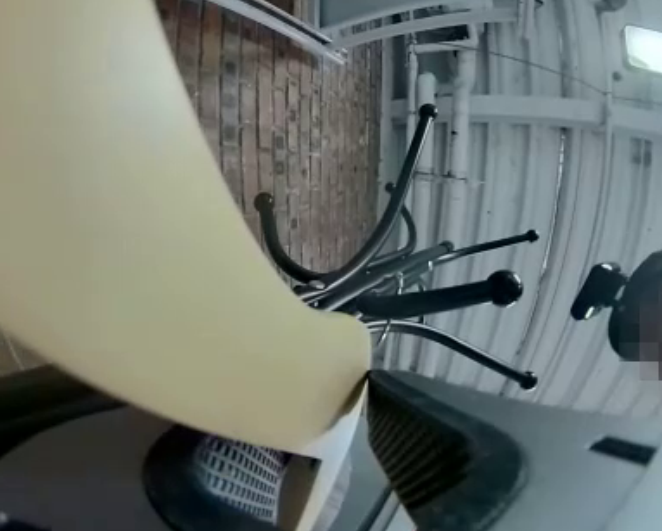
Is the spot at pixel (377, 33) further back in the scene than the spot at pixel (474, 146)? (yes/no)
no
Is the spot at pixel (457, 360) further back in the scene than the spot at pixel (377, 215)? (yes/no)
yes
Is the spot at pixel (369, 229) further back in the scene than the spot at pixel (315, 249)? (yes/no)
yes
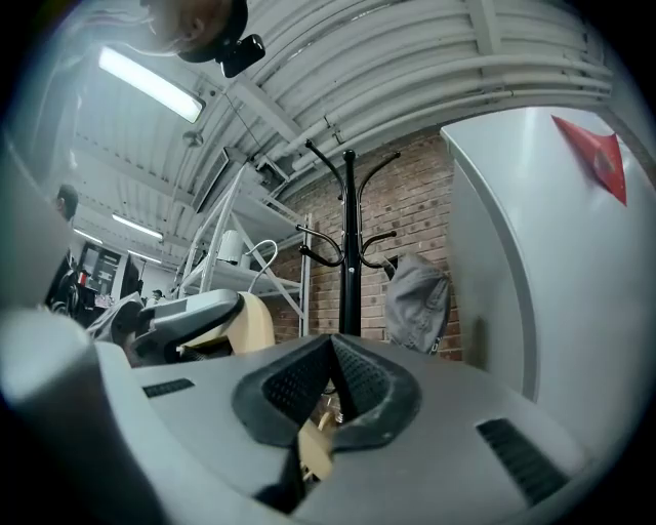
Is the spot at pixel (461, 227) further back in the scene than the cap at (414, 303)? (yes/no)
yes
Is the rack at (350, 255) further back in the scene than the spot at pixel (253, 335)? (yes/no)
yes
Is the spot at pixel (406, 218) further back in the scene than the spot at pixel (224, 271)? (yes/no)
yes
